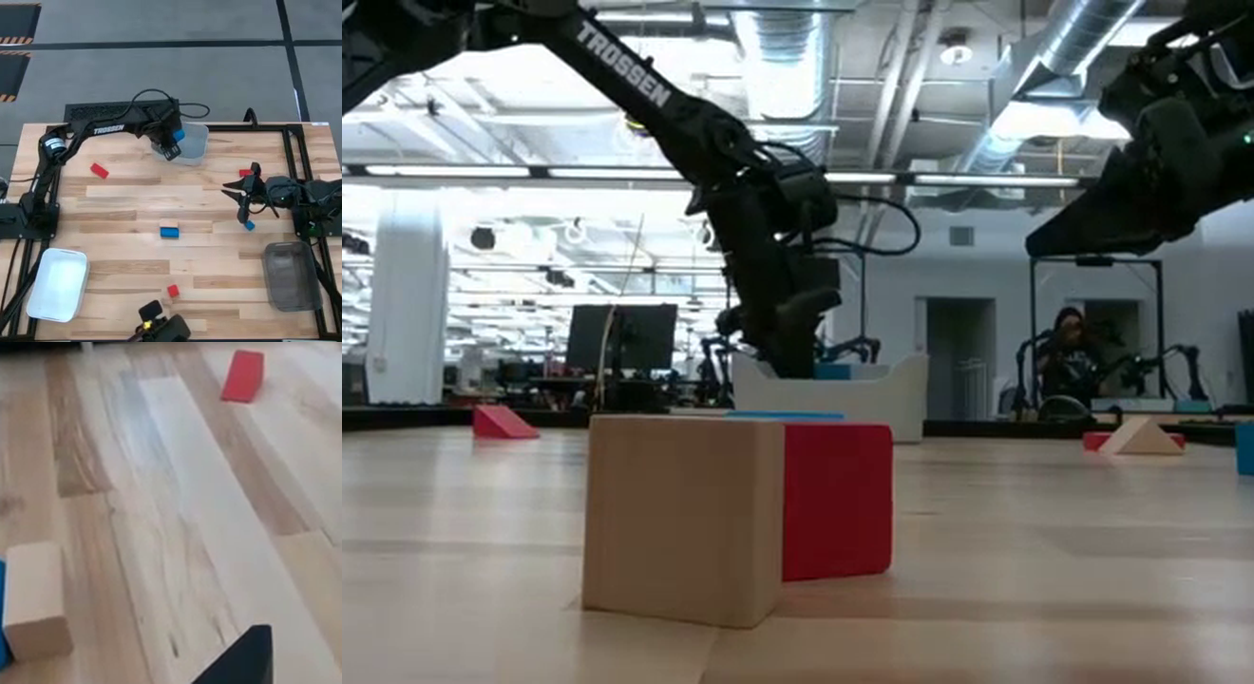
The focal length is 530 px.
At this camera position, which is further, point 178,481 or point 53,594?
point 178,481

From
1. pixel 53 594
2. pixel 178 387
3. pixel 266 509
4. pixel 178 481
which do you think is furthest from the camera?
pixel 178 387

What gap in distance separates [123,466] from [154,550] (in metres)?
0.105

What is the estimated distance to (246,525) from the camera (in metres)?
0.367

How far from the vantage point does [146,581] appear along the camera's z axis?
330 millimetres

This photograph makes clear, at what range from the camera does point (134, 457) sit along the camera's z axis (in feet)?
1.460

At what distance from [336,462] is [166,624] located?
0.697 feet

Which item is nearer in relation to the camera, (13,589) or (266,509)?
(13,589)

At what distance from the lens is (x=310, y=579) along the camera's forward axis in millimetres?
320

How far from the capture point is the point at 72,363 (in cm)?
59.7

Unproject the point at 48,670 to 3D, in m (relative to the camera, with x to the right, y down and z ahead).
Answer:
(-0.062, 0.082, 0.283)

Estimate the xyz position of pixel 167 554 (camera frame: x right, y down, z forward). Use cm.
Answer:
(-0.1, 2.7, 34.9)

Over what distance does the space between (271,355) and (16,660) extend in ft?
1.474

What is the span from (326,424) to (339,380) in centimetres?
10.1

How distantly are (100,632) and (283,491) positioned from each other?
0.178 metres

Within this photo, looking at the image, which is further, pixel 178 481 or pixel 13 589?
pixel 178 481

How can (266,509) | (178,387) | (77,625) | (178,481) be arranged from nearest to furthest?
1. (77,625)
2. (266,509)
3. (178,481)
4. (178,387)

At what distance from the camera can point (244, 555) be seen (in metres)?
0.343

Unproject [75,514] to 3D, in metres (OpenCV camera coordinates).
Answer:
(-0.064, 0.002, 0.389)

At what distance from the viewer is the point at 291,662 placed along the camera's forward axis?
0.273m

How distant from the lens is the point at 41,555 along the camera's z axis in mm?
311

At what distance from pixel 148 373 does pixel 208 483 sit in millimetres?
207

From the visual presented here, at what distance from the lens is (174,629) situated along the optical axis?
29.8cm
